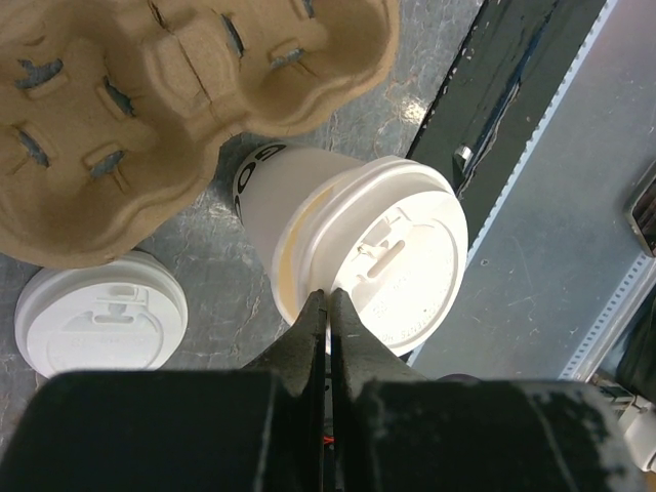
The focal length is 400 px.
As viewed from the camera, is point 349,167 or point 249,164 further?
point 249,164

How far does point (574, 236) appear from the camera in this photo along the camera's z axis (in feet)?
1.514

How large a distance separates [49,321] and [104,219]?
2.72 inches

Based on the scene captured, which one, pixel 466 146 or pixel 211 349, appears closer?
pixel 211 349

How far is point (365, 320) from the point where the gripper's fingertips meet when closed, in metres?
0.025

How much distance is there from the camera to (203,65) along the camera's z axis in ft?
0.574

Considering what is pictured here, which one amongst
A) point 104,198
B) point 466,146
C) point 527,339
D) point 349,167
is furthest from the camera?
point 527,339

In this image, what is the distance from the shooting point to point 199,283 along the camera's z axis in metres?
0.264

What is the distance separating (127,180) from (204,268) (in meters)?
0.083

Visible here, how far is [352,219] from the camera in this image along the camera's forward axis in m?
0.142

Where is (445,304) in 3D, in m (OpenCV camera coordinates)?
(0.052, 0.027, 0.186)

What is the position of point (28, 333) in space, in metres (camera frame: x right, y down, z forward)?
(-0.158, 0.044, 0.205)

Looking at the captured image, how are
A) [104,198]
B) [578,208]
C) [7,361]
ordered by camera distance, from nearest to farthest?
1. [104,198]
2. [7,361]
3. [578,208]

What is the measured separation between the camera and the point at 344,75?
209 millimetres

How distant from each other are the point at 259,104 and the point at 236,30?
0.135ft

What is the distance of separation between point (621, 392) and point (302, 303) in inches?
35.12

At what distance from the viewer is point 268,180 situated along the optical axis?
200mm

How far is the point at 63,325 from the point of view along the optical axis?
0.211m

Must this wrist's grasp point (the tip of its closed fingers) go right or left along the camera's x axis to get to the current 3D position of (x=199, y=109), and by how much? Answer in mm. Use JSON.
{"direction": "left", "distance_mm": 60}

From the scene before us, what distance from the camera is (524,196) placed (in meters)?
0.386

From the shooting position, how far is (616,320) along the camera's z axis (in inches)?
24.95

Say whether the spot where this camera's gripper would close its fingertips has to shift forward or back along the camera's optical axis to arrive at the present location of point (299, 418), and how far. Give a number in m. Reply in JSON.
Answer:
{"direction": "back", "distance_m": 0.104}

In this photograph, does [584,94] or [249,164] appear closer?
[249,164]

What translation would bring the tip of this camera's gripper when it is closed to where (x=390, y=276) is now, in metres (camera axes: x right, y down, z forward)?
(0.024, -0.007, 0.015)

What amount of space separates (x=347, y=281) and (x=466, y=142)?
22.5cm

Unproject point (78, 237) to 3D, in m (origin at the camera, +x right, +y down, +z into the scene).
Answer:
(-0.115, -0.005, 0.180)

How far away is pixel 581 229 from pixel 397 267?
0.397 meters
